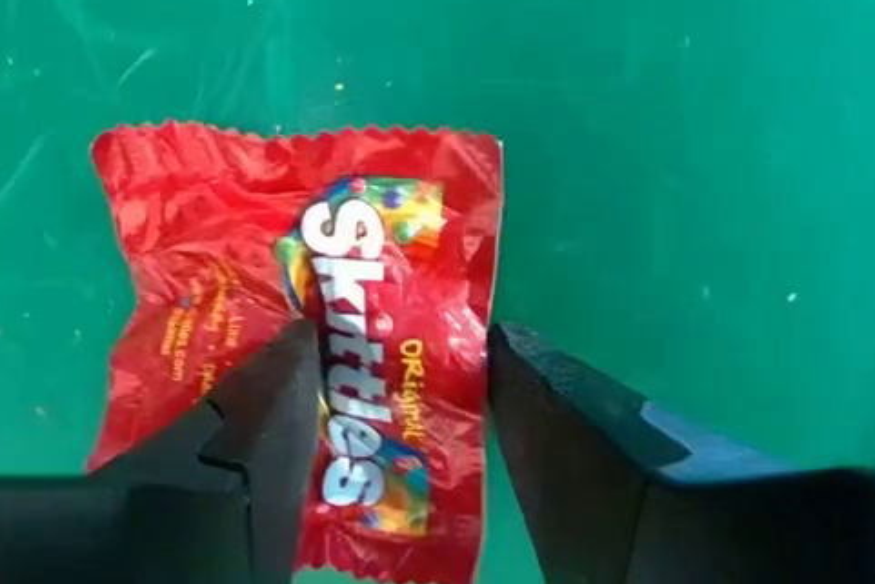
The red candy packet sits 30mm from the gripper's fingertips.
